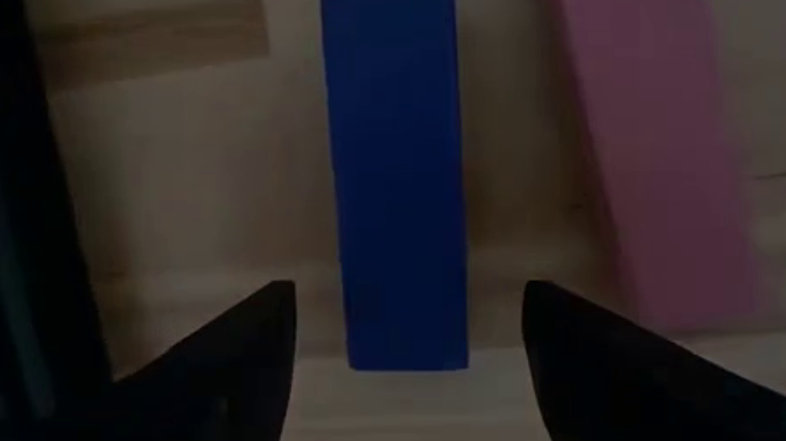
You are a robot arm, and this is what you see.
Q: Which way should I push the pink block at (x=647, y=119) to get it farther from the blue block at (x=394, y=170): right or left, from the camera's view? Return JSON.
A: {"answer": "right"}
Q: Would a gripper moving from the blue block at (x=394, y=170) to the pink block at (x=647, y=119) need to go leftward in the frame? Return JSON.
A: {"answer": "no"}
